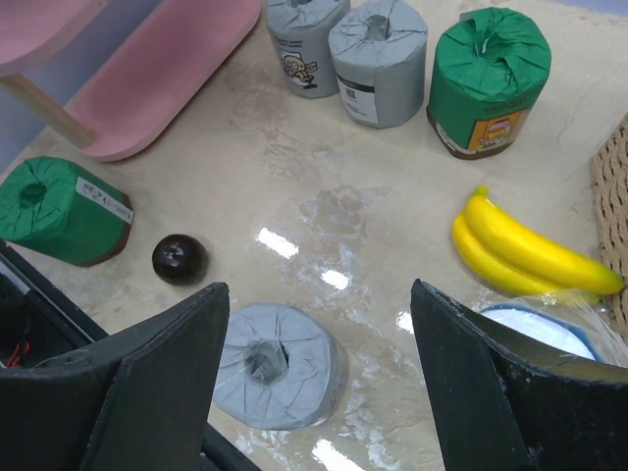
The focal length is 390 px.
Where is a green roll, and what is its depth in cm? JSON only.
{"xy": [60, 211], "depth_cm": 42.5}
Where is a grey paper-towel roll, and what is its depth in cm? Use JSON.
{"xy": [378, 44], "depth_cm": 41.7}
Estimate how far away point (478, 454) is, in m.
0.084
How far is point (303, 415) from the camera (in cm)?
29.3
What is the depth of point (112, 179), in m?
0.571
